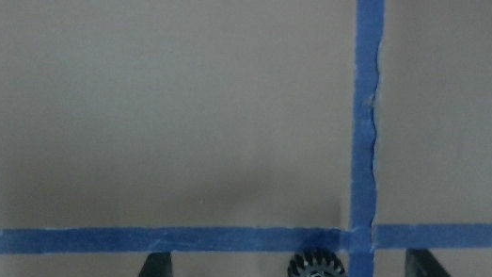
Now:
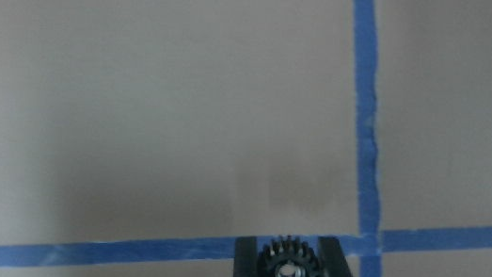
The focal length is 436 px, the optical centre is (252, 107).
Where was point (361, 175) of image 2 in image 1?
[356, 161]
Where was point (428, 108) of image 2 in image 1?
[438, 87]
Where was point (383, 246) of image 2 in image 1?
[377, 242]
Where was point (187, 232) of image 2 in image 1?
[152, 220]
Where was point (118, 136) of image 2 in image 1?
[71, 105]
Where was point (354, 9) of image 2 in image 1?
out of view
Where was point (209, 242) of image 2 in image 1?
[177, 232]
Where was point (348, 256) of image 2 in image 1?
[337, 253]
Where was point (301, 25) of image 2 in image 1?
out of view
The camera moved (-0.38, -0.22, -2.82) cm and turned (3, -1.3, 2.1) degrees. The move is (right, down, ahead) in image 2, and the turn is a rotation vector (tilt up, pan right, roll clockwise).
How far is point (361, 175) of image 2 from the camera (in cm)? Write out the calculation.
Match in image 1: (356, 161)
Lens distortion: small
Without the rotation = (356, 161) rotated by (-3, 1.3, -2.1) degrees = (370, 181)
Shift in x = 370 − 361 = 9 px, too small to triangulate
Depth by eye ≈ 18.8 cm
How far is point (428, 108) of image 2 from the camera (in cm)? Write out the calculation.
Match in image 1: (438, 87)
Lens distortion: small
Without the rotation = (438, 87) rotated by (-3, 1.3, -2.1) degrees = (449, 103)
Shift in x = 449 − 428 = 21 px
Pixels from centre = 449 − 252 = 197 px
Depth = (focal length × move right − pixels from centre × move ahead) ÷ shift = (436 × (-0.38) − 197 × (-2.82)) ÷ 21 = (-165.68 − (-555.54)) ÷ 21 = 389.86 ÷ 21 = 18.6 cm
